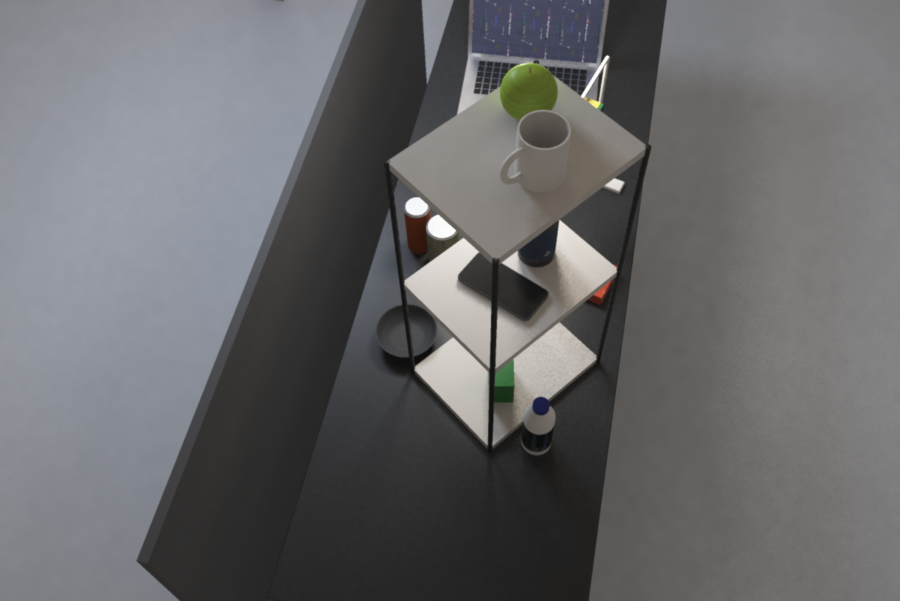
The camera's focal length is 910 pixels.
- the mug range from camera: 3.9 feet.
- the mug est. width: 0.2 feet.
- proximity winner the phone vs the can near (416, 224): The phone.
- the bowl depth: 6.1 feet.
